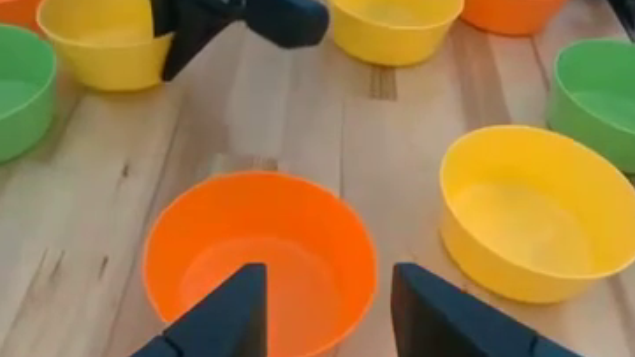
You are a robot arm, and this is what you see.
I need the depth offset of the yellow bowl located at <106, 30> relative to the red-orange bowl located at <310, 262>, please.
The extra depth of the yellow bowl located at <106, 30> over the red-orange bowl located at <310, 262> is 13.5 centimeters.
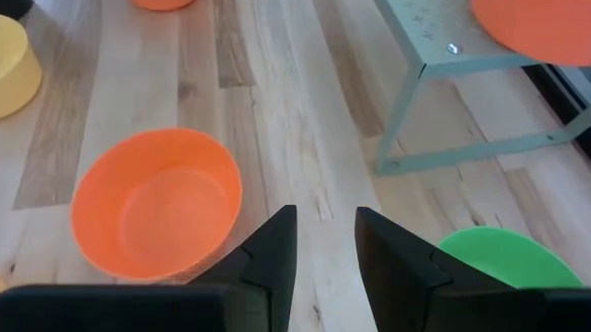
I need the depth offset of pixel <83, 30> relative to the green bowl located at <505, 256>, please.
The extra depth of pixel <83, 30> over the green bowl located at <505, 256> is 15.5 centimeters.
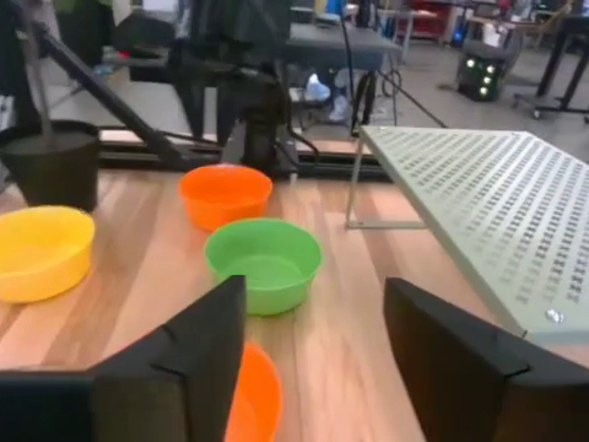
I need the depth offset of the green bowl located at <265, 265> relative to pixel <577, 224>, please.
The extra depth of the green bowl located at <265, 265> over pixel <577, 224> is 13.8 centimeters.
